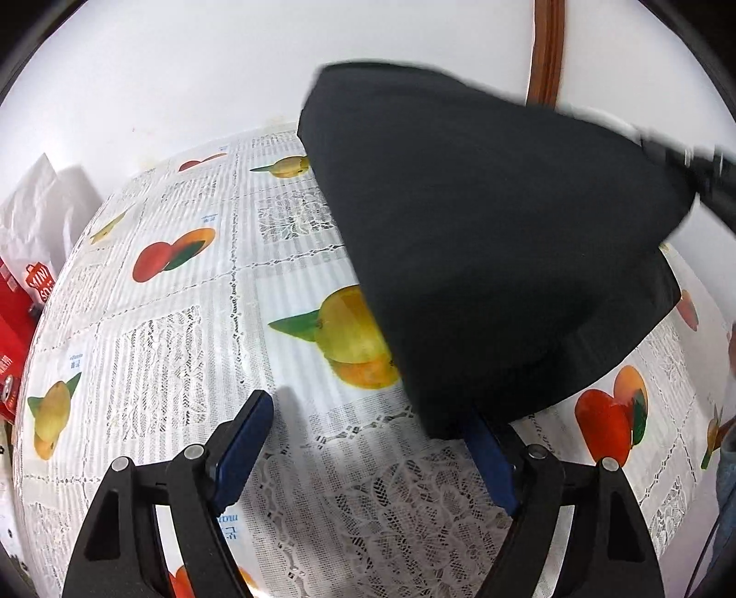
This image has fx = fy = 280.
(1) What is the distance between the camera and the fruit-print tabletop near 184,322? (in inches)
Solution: The fruit-print tabletop near 184,322 has a depth from the camera of 6.1 in.
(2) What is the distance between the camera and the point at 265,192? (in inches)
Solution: The point at 265,192 has a depth from the camera of 9.7 in.
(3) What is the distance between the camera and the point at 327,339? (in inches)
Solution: The point at 327,339 has a depth from the camera of 5.8 in.
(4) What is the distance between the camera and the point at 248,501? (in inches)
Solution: The point at 248,501 has a depth from the camera of 3.8 in.
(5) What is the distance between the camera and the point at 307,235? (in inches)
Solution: The point at 307,235 has a depth from the camera of 7.9 in.
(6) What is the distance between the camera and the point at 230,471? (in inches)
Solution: The point at 230,471 has a depth from the camera of 2.7 in.
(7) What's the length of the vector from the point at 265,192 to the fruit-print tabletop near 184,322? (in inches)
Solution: The vector from the point at 265,192 to the fruit-print tabletop near 184,322 has a length of 6.2 in.
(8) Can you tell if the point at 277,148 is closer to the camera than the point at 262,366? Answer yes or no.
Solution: No.
